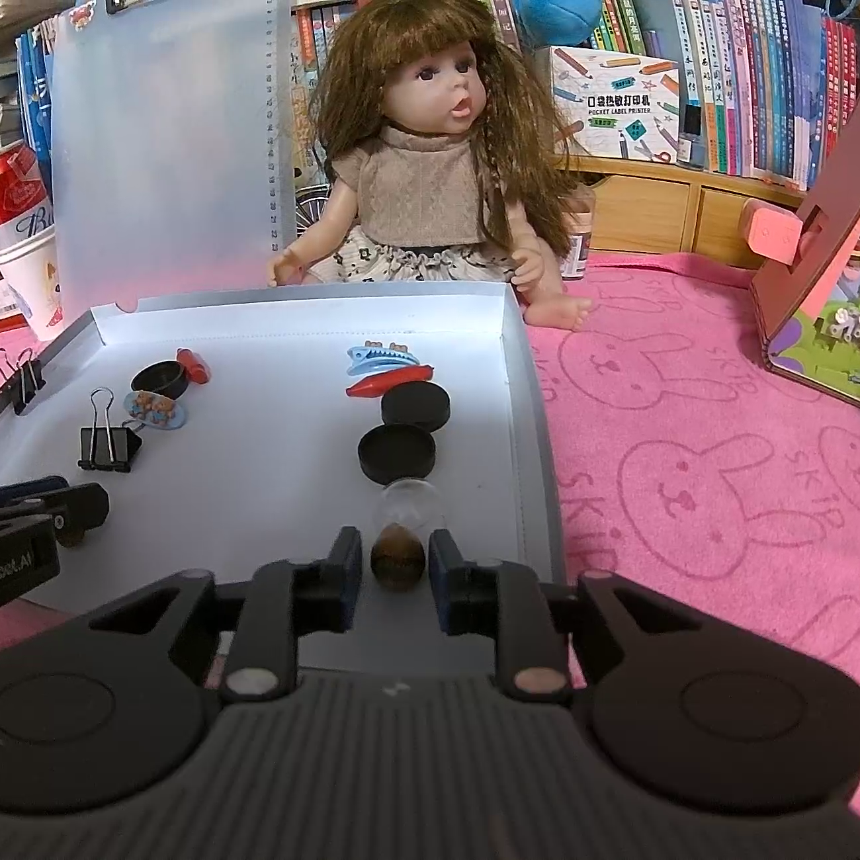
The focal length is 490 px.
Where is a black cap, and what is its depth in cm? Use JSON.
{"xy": [423, 404], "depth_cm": 23.4}
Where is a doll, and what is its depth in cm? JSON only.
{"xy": [434, 124], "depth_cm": 26.2}
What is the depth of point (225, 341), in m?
0.301
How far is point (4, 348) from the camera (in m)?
0.368
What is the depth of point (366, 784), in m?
0.039
